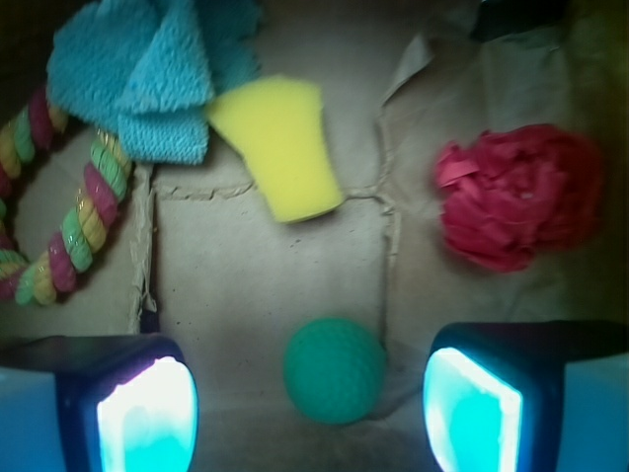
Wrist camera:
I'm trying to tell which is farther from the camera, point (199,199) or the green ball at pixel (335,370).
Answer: Point (199,199) lies farther out.
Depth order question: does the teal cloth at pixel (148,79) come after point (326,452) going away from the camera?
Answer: no
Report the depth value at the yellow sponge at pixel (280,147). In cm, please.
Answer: Depth: 11.9 cm.
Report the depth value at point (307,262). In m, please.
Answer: About 0.150 m from the camera.
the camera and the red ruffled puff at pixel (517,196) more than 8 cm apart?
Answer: yes
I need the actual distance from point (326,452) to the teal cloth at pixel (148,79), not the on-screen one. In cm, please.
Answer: Close to 16.5 cm.
